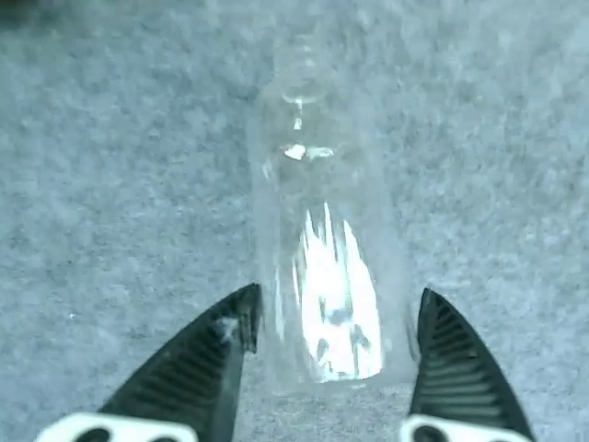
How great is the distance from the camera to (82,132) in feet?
0.499

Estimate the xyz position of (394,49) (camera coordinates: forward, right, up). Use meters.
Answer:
(0.150, 0.032, 0.062)

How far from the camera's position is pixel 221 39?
146 millimetres

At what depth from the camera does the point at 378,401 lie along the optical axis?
0.196 m

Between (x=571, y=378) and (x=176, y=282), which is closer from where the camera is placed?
(x=176, y=282)

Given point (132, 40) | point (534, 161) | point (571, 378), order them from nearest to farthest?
point (132, 40) → point (534, 161) → point (571, 378)

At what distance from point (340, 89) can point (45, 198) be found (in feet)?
0.389

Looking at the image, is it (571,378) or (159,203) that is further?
(571,378)

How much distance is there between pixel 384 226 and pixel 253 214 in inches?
2.10

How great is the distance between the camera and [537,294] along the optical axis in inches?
7.21

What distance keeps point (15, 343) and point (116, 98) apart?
0.113 meters

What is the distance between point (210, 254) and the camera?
16.9cm

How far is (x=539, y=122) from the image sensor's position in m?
0.160

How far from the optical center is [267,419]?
0.642 ft

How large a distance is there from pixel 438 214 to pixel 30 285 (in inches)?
6.62

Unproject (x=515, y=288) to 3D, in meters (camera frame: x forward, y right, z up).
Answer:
(0.182, 0.092, -0.029)

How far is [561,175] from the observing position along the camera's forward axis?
166 millimetres
